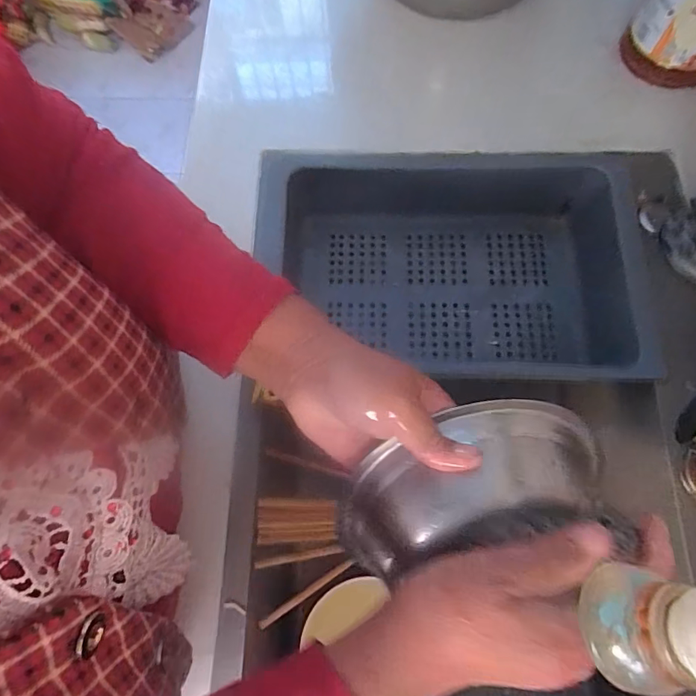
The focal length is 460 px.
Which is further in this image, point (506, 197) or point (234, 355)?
point (506, 197)

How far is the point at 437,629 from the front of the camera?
213mm

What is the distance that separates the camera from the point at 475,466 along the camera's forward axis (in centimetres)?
24.9

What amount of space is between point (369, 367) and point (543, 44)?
56.7 centimetres

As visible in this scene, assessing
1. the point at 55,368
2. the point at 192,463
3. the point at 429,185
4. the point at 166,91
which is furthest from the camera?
the point at 166,91

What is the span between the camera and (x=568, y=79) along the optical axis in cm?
60.5

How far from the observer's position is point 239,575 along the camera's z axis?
1.252 feet

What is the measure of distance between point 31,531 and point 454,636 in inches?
7.56

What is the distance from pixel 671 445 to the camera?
394mm

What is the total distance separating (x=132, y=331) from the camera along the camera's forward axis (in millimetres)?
252

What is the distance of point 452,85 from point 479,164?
0.27m

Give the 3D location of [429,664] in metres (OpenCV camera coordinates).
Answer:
(0.038, 0.147, 0.213)

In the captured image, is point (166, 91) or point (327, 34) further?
point (166, 91)

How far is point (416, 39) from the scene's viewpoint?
63.2 cm

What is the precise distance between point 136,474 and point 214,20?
0.82m

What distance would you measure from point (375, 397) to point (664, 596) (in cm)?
14.9

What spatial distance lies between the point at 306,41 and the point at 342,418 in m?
0.73

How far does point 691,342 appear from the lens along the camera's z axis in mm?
413

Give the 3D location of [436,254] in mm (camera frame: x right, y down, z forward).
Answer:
(108, -114, 554)

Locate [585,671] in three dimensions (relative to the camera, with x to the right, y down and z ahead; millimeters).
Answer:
(106, 145, 204)

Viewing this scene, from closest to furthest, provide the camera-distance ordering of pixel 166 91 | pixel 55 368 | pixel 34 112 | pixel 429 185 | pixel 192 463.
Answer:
pixel 55 368
pixel 34 112
pixel 192 463
pixel 429 185
pixel 166 91

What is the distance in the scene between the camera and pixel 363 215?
22.33 inches

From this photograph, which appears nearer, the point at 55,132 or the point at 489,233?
the point at 55,132
